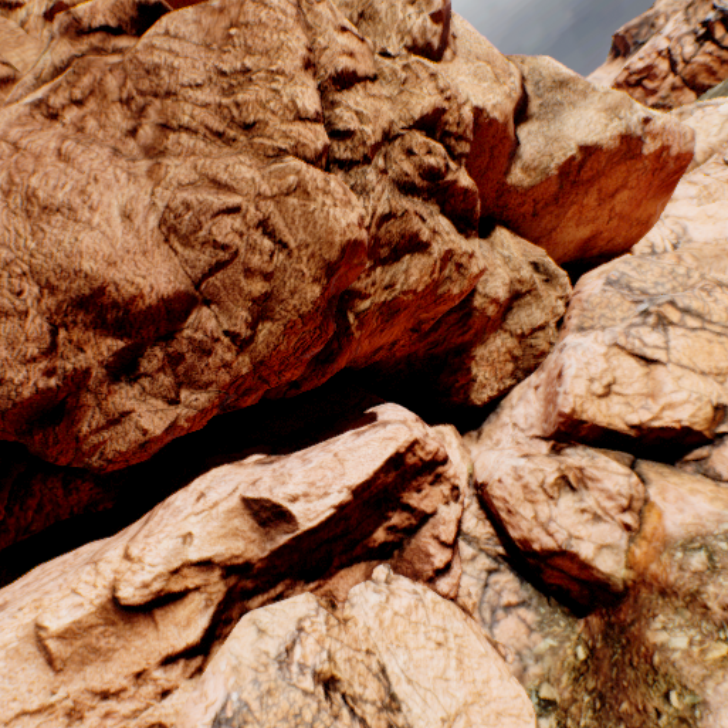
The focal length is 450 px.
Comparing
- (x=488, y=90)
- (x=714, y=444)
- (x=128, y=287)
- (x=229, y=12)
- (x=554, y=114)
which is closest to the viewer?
(x=128, y=287)

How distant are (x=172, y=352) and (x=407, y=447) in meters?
5.93

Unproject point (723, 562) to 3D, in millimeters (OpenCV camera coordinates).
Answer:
(7052, 3929, 9218)

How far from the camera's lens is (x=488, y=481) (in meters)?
13.3

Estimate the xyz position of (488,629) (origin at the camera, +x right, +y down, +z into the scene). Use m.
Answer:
(3.39, 7.28, 12.45)

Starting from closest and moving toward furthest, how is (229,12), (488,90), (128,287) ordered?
(128,287), (229,12), (488,90)

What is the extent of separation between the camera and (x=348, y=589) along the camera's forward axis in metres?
11.2

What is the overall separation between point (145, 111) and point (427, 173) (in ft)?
20.4

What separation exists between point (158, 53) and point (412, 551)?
12868 mm

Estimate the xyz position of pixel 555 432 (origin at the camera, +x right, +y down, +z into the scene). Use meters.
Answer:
(5.15, 1.86, 12.52)

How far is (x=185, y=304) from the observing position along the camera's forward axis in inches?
342

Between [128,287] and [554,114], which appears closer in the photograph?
[128,287]

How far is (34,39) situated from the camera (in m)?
12.8

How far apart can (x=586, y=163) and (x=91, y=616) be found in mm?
17007

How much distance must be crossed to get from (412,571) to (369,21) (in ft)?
50.0

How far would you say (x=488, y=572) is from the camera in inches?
518

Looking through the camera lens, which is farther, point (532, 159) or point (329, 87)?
point (532, 159)

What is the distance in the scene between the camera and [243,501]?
9.50 metres

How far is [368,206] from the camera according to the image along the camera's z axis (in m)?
10.2

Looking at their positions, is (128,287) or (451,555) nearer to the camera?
(128,287)

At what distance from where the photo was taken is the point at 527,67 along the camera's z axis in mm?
14137

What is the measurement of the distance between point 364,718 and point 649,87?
10032cm

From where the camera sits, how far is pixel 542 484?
39.3 feet
